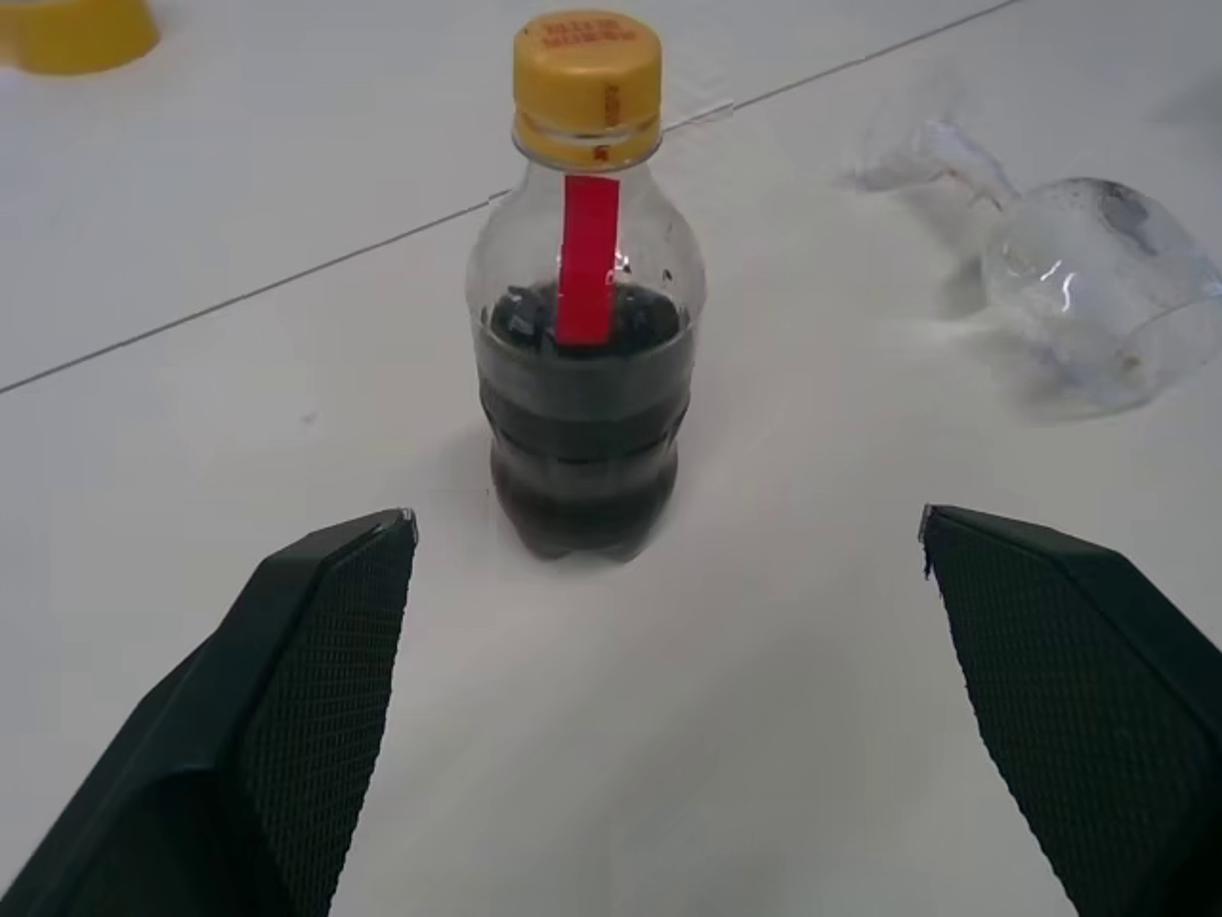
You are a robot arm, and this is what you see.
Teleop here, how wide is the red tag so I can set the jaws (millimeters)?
12 millimetres
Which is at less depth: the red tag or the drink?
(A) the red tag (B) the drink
(A) the red tag
